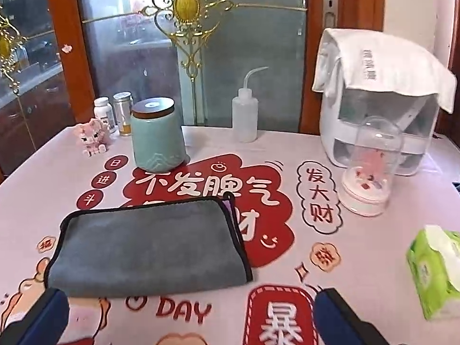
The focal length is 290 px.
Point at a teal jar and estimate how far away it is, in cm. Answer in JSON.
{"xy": [159, 151], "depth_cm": 57.5}
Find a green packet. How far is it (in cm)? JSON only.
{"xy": [439, 247], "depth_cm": 30.4}
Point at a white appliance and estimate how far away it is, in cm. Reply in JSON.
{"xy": [368, 71], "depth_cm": 41.7}
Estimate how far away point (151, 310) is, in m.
0.369
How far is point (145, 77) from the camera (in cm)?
75.6
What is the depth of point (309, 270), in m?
0.397
